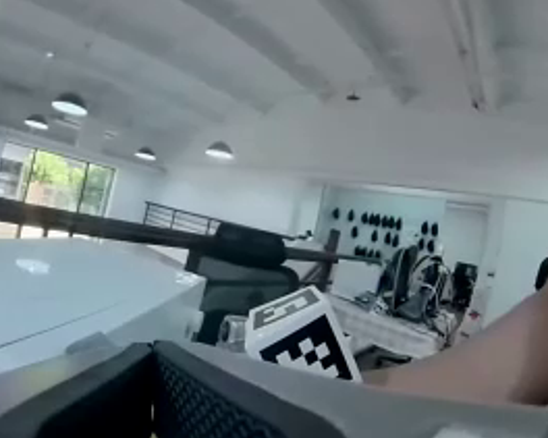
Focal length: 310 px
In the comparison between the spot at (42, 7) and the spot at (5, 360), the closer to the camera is the spot at (5, 360).
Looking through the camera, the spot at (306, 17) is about 3.6 m away.
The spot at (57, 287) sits 0.3 m from the camera.
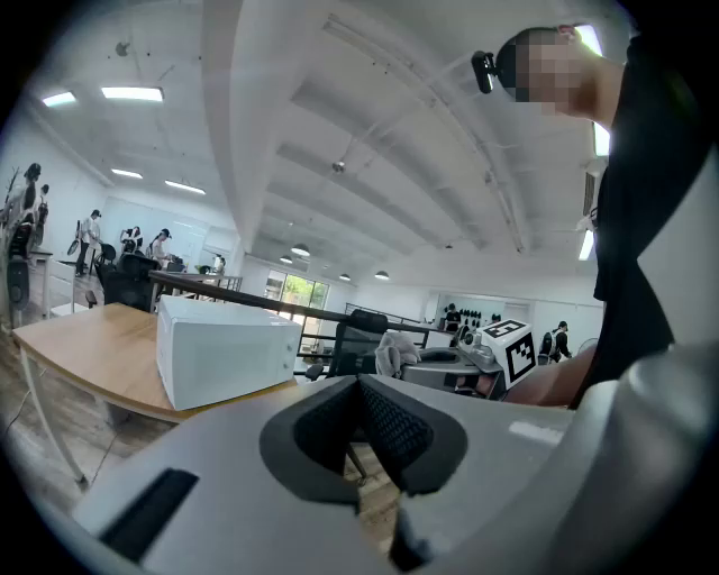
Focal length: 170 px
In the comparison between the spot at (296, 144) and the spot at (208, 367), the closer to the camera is the spot at (208, 367).
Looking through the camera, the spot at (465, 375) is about 0.2 m away.
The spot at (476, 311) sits 5.2 m from the camera.
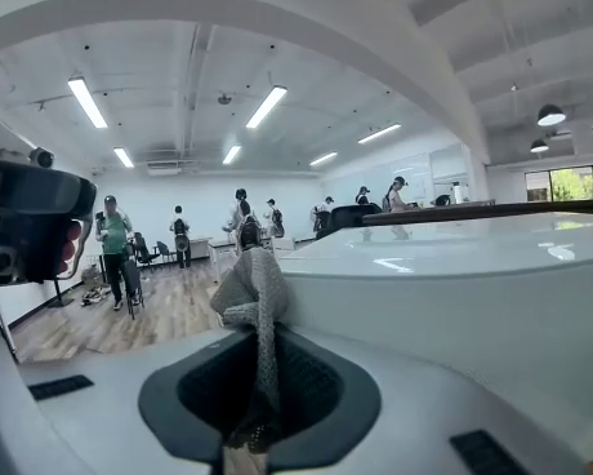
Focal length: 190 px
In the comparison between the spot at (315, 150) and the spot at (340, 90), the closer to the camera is the spot at (340, 90).
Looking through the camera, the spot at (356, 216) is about 1.2 m away.
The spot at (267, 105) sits 2.6 m from the camera.
